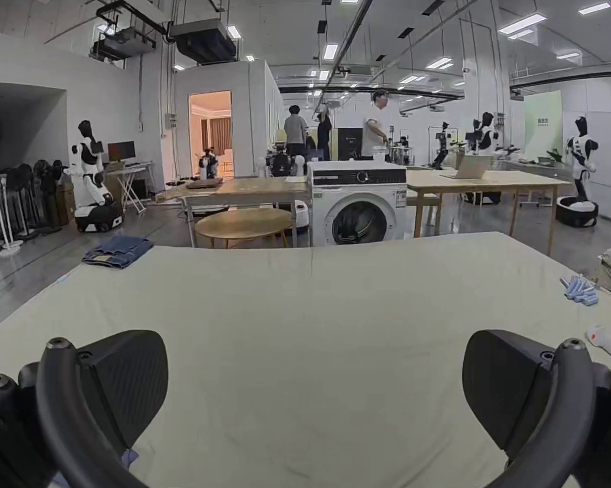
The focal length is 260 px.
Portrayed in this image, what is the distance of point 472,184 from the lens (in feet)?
5.004

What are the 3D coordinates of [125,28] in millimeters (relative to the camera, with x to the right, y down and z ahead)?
(-3650, -4050, 3159)

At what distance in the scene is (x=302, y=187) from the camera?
1.573 m

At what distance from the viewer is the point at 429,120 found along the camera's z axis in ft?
23.772

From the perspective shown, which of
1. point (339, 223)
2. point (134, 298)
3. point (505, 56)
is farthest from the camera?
point (505, 56)

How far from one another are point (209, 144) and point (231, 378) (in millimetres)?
6905

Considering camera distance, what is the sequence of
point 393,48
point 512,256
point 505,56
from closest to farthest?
point 512,256 < point 505,56 < point 393,48

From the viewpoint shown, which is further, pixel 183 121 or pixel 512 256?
pixel 183 121

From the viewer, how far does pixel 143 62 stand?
4.271m

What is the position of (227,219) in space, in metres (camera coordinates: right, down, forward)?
(-0.615, -0.181, 2.017)

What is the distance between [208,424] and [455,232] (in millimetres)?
3062

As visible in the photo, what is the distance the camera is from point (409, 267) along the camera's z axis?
88.6cm

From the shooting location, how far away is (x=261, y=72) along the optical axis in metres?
5.273

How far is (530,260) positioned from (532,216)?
10.807ft

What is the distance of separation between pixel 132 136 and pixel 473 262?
6556 mm

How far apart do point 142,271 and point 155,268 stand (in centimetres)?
5.3

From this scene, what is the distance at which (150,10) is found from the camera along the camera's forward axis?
2.493m

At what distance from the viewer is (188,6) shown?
4.589 meters

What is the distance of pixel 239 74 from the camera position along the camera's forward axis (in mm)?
5219

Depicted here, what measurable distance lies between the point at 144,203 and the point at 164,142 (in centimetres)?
172.6

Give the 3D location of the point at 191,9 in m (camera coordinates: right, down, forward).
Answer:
(-3.223, -6.222, 4.750)

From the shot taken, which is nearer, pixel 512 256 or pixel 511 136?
pixel 512 256

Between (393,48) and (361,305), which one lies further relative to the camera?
(393,48)
